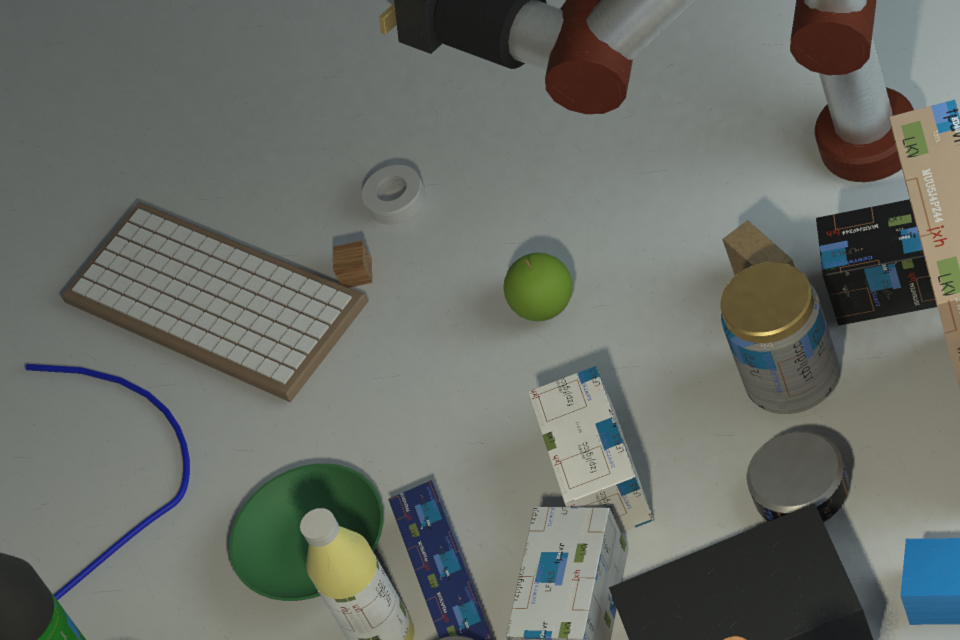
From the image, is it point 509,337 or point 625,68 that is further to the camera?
point 509,337

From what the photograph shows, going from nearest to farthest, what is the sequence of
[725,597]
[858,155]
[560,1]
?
[725,597] → [858,155] → [560,1]

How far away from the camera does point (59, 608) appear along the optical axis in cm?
257.3

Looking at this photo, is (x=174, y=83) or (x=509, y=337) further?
(x=174, y=83)

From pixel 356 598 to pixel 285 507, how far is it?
0.224 metres

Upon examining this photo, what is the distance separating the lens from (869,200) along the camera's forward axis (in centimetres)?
277.1

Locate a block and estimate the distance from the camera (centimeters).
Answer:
[352,264], 286.3 centimeters

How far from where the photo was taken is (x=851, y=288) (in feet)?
8.696

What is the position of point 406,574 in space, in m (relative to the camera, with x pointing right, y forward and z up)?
(-0.066, 2.663, -0.228)

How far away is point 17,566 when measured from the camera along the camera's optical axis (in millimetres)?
2523

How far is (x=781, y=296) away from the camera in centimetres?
257.7

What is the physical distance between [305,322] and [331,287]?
0.047 m

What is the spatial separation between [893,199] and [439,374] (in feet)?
1.485

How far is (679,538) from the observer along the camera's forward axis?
2603mm

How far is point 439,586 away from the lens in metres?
2.598

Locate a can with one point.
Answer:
(797, 475)

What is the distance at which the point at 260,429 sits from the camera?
2811mm

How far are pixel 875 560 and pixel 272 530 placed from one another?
1.839ft

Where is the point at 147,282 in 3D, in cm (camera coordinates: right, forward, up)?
(-32.8, 294.2, 3.7)
